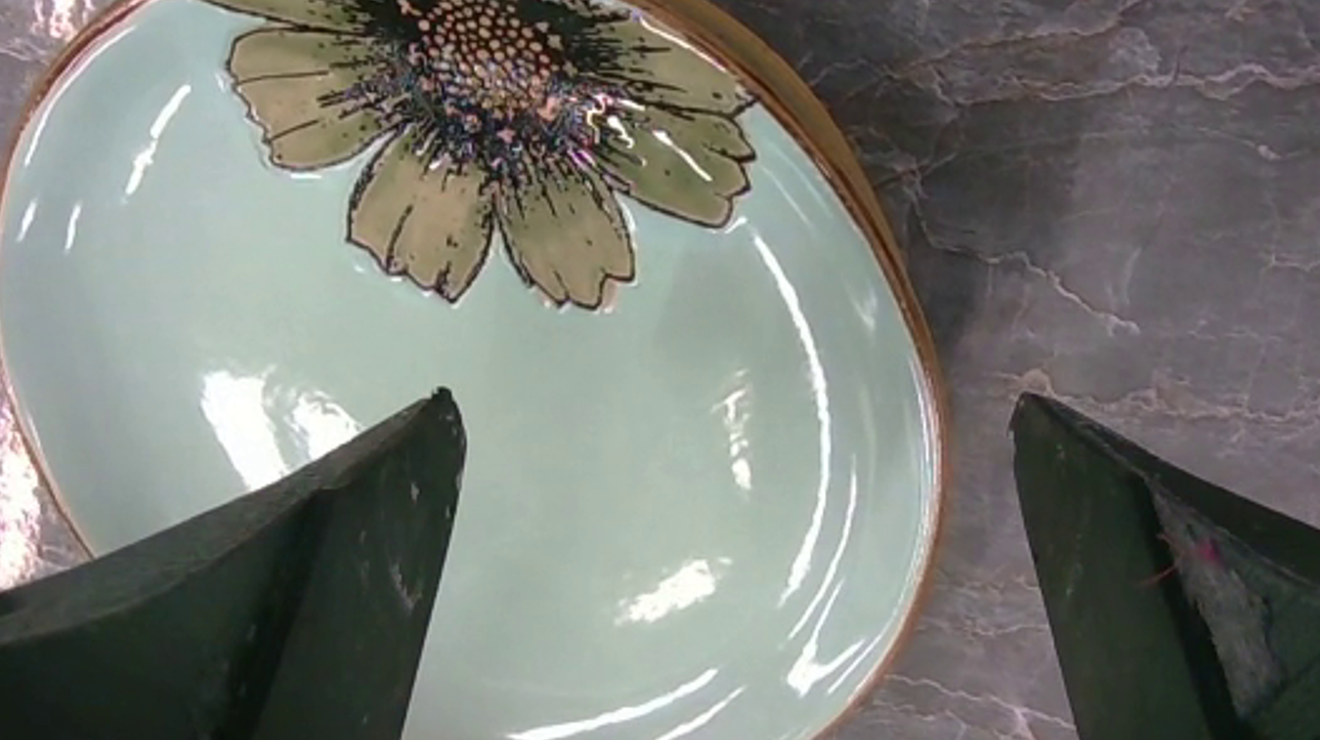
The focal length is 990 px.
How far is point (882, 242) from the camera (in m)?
0.166
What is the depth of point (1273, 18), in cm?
17.7
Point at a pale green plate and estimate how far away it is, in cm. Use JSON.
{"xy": [465, 176], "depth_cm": 18.8}
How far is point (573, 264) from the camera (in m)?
0.192
